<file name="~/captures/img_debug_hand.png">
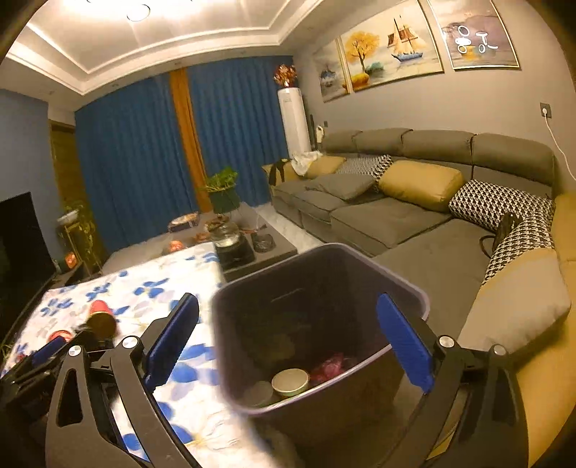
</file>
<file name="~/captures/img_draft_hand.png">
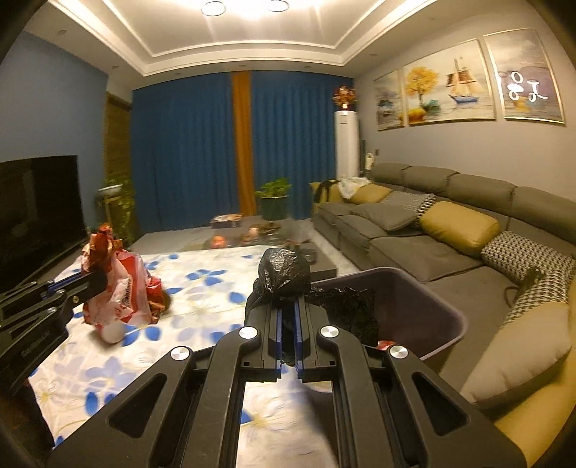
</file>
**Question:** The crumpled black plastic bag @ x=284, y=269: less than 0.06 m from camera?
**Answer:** No.

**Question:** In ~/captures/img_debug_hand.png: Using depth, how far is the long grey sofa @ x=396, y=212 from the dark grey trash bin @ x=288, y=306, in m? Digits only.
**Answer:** 1.14

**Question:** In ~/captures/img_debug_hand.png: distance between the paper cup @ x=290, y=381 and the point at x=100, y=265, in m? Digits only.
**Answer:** 2.79

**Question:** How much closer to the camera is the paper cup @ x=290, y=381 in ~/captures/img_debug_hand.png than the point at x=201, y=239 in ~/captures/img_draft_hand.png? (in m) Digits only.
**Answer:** 2.38

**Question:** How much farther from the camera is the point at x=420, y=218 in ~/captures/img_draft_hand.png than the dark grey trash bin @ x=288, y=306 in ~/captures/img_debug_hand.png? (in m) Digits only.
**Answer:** 1.17

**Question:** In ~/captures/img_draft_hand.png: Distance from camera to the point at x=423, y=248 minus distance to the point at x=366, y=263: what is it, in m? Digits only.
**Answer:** -0.33

